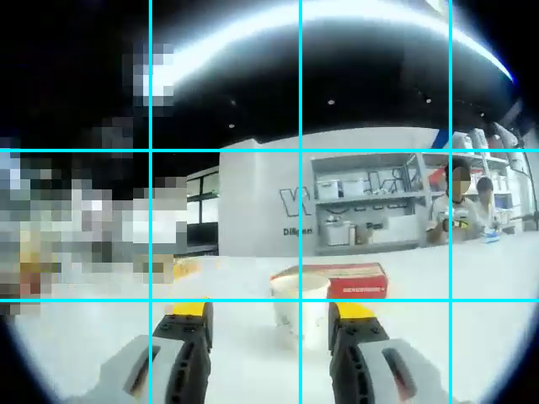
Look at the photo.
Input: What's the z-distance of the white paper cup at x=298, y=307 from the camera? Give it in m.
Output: approximately 0.16 metres
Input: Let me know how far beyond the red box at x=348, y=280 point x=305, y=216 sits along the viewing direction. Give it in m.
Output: approximately 2.37 metres
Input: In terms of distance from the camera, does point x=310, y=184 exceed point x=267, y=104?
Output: yep
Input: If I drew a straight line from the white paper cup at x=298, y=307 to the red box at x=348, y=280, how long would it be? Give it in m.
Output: approximately 0.18 metres
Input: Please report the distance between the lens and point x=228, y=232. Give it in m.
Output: approximately 2.91 metres
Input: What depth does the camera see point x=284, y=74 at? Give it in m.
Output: approximately 1.58 metres
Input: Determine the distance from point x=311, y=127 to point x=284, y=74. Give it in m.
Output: approximately 1.17 metres
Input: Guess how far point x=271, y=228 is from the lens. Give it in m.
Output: approximately 2.84 metres
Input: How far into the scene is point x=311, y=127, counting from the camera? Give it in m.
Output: approximately 2.61 metres
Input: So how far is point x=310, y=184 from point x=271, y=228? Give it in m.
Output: approximately 0.93 metres
